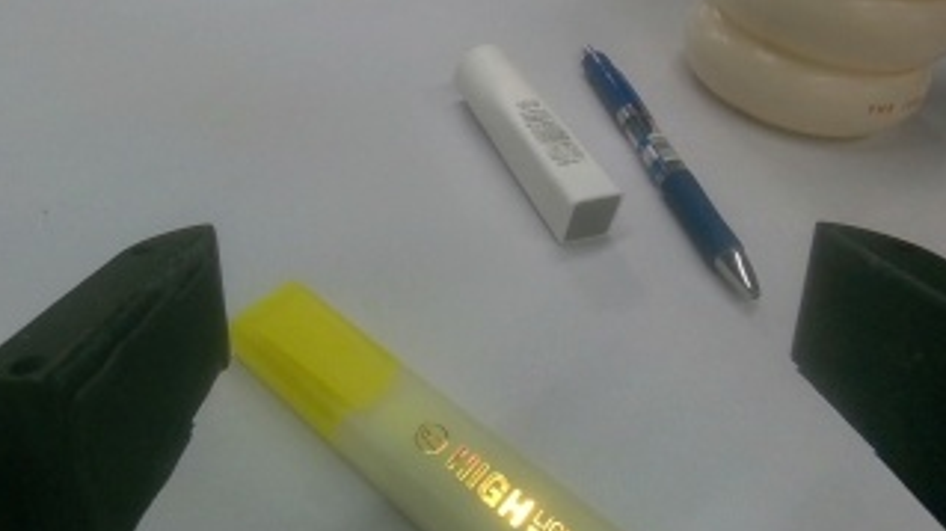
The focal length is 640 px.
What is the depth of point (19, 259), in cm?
17.9
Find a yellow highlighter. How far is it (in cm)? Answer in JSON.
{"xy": [493, 511], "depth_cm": 12.6}
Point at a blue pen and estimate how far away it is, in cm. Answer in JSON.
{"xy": [686, 197], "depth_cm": 21.6}
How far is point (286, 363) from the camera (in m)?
0.149
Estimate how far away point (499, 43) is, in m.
0.303
